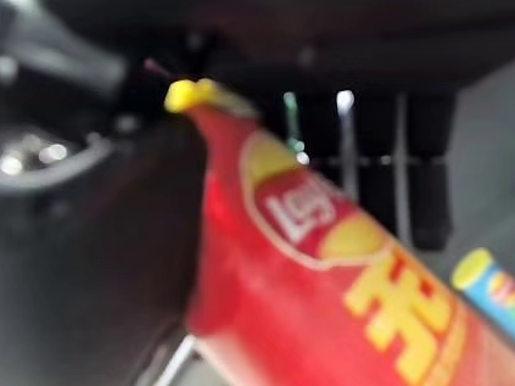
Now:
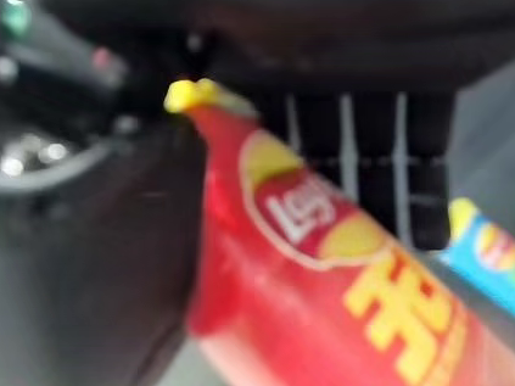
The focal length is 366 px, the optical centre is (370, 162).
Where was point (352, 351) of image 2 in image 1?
moved
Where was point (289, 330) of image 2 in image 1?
moved
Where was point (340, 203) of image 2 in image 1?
on the gripper
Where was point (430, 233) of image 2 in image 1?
on the gripper
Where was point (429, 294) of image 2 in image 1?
on the gripper
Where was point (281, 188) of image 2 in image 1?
on the gripper
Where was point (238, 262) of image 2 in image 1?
moved
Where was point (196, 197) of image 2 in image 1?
on the gripper
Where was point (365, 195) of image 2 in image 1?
on the gripper
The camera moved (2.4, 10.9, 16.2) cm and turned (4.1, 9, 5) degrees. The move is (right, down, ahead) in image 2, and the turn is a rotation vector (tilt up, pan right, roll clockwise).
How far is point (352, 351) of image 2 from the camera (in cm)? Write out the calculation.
In image 1: it moved, so can't triangulate
Depth ≈ 6.9 cm
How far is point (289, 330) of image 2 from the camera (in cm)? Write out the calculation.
In image 1: it moved, so can't triangulate
Depth ≈ 6.9 cm
